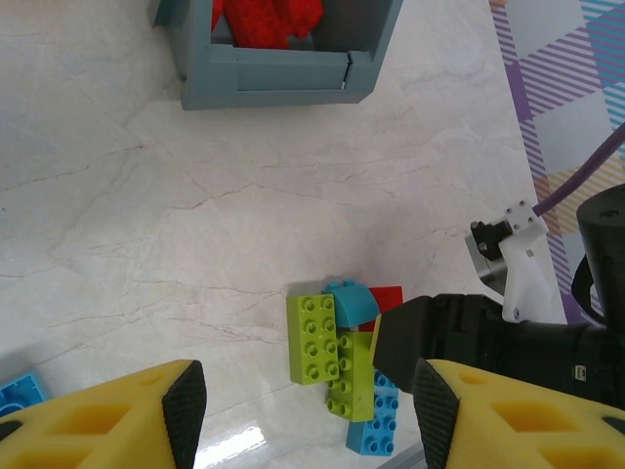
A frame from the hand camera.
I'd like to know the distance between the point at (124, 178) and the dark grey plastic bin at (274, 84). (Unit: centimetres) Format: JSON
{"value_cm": 11.8}

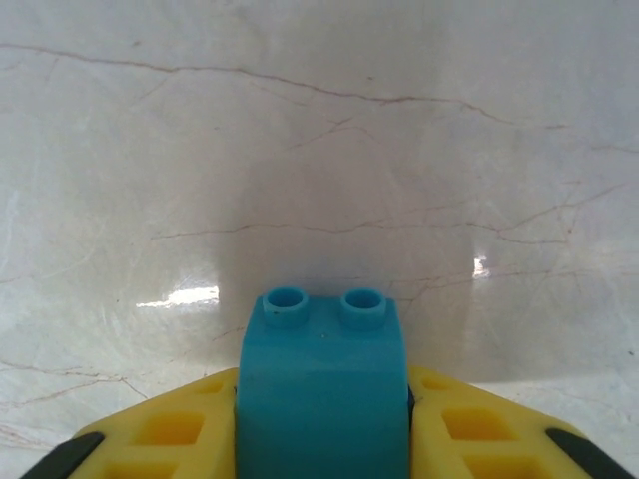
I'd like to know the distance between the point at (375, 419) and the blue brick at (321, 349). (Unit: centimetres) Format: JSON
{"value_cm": 1.5}

